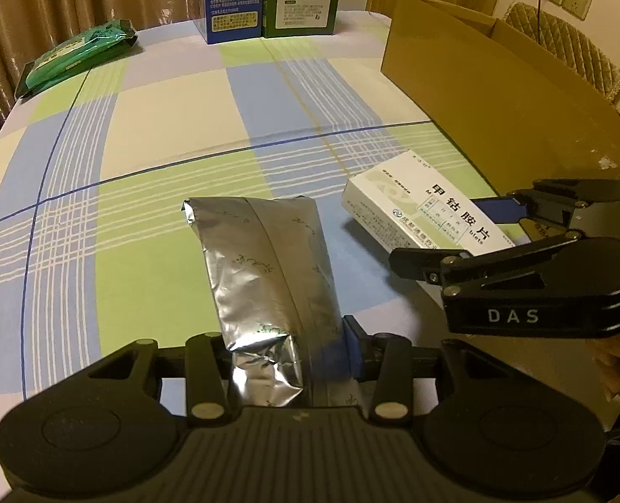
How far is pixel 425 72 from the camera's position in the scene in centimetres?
29.9

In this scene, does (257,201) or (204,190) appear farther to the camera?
(204,190)

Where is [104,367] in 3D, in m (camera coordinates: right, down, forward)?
(-0.059, 0.034, 0.071)

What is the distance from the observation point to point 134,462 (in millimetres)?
40

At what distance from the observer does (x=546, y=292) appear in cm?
8.1

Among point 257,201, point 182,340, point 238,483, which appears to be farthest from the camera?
point 182,340

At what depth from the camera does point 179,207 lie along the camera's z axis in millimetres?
218

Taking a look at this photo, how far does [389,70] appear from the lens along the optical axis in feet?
1.173

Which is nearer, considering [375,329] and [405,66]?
[375,329]

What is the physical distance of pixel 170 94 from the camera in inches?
11.71

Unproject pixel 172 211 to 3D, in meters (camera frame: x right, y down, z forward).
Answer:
(-0.102, -0.030, 0.215)

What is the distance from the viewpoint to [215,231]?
0.391 ft

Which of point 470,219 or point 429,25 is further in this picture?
point 429,25

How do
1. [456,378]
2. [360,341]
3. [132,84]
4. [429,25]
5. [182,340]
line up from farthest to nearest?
[132,84], [429,25], [182,340], [360,341], [456,378]

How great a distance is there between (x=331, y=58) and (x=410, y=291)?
35.0 cm

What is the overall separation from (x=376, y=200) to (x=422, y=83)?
23.3 centimetres

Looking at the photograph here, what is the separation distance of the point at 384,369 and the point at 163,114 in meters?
0.316

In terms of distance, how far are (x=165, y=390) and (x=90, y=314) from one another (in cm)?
7.5

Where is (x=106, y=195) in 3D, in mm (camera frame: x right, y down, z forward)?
(-167, -45, 215)

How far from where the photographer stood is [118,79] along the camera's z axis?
12.35 inches

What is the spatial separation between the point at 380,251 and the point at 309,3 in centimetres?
42.1

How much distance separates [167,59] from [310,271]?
408 millimetres

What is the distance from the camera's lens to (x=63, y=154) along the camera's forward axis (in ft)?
0.771
